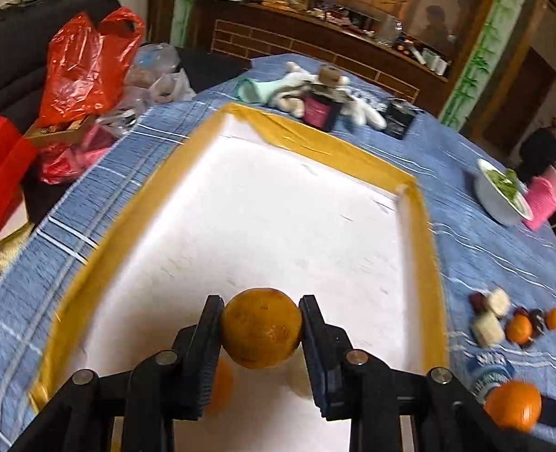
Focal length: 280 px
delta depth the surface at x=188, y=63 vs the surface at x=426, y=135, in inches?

17.3 in

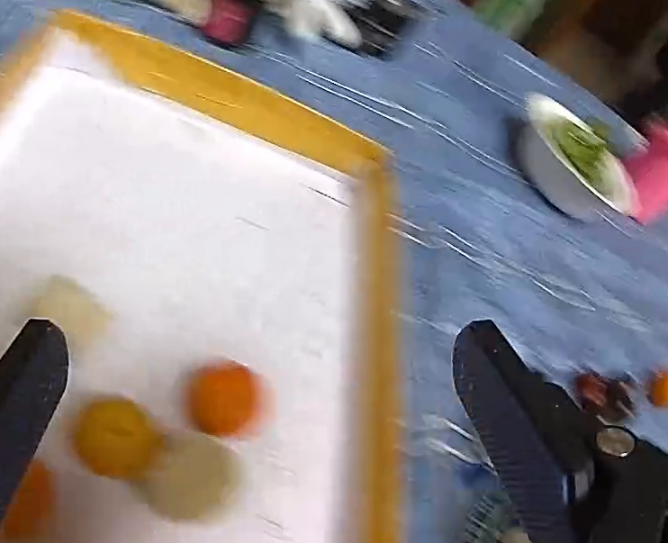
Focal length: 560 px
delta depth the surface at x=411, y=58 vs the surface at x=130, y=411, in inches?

13.6 in

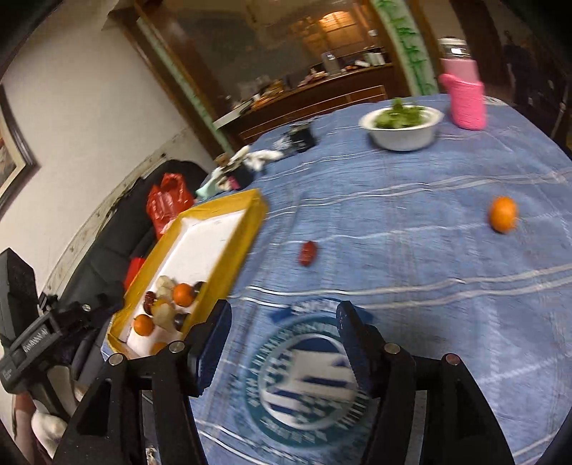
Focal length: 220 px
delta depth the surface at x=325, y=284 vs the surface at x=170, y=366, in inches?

6.0 in

